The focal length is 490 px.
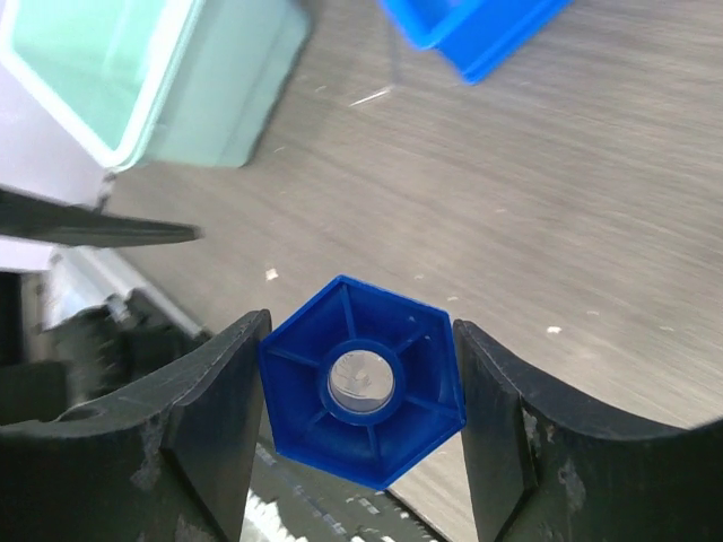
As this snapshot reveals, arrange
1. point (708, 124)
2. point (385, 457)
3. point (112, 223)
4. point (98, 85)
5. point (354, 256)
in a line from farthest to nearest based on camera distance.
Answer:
point (98, 85)
point (354, 256)
point (708, 124)
point (112, 223)
point (385, 457)

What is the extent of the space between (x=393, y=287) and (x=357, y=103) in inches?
6.79

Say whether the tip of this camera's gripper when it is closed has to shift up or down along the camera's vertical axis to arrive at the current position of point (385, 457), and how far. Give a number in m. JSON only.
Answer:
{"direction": "down", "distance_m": 0.032}

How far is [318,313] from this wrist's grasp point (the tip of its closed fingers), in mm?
22

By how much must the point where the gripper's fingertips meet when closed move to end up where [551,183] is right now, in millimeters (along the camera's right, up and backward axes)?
(139, 81, -202)

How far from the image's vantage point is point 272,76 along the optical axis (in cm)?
47.2

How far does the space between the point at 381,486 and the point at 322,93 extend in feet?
1.360

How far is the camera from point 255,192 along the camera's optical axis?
0.515 metres

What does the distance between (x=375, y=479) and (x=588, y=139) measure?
0.301m

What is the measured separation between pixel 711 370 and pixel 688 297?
0.153 ft

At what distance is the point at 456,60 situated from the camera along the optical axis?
34.9 cm

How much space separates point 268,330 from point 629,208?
282mm

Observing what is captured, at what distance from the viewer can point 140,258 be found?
626 mm

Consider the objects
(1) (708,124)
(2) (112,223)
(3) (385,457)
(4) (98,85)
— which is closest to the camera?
(3) (385,457)

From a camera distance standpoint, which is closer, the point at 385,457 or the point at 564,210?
the point at 385,457

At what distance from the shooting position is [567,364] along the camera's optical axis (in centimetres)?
34.2

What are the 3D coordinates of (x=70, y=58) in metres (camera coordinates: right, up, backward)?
(-0.336, 0.246, -0.566)

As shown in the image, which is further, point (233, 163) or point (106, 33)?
point (106, 33)

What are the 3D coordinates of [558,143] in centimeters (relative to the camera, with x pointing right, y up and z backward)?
(14.2, 9.2, -34.9)

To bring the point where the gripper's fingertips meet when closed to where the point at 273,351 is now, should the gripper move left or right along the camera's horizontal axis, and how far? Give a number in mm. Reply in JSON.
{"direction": "left", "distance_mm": 22}

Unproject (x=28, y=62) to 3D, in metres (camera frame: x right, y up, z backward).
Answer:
(-0.345, 0.216, -0.507)

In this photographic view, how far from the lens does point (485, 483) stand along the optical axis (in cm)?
10.3

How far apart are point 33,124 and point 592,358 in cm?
70.7

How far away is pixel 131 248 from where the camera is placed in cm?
63.8

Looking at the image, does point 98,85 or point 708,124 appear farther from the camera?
point 98,85

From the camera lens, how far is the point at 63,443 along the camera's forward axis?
48 mm

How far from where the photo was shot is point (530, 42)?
1.186ft
